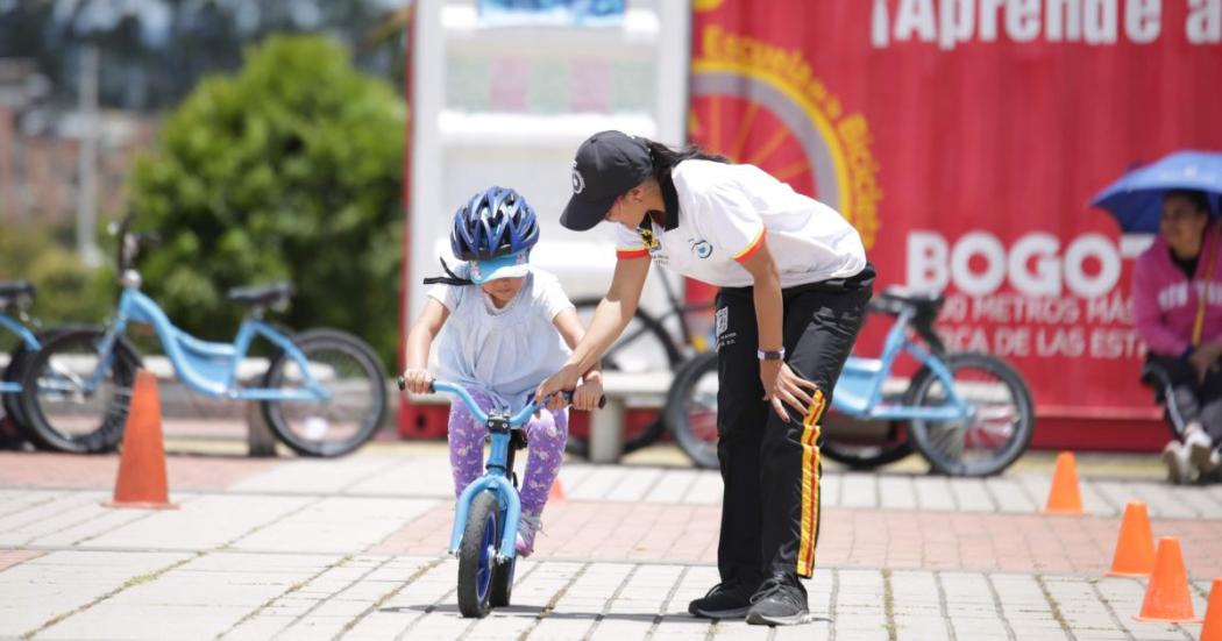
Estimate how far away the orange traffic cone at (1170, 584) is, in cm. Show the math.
Edges: (1166, 536), (1166, 622)
Physical size ≈ 27.4 cm
Size in pixels = 622 − 536 = 86 px
Focal length ≈ 4030 px
Distance = focal length × physical size / size in pixels = 4030 × 27.4 / 86 = 1284.0 cm
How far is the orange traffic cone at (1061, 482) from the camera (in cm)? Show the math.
Edges: (1064, 451), (1063, 514)
Physical size ≈ 30.1 cm
Size in pixels = √((1064 − 1063)² + (514 − 451)²) = 63 px
Distance = focal length × physical size / size in pixels = 4030 × 30.1 / 63 = 1925.4 cm
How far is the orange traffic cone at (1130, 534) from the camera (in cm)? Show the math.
Edges: (1143, 503), (1126, 576)
Physical size ≈ 28.1 cm
Size in pixels = √((1143 − 1126)² + (576 − 503)²) = 75 px
Distance = focal length × physical size / size in pixels = 4030 × 28.1 / 75 = 1509.9 cm
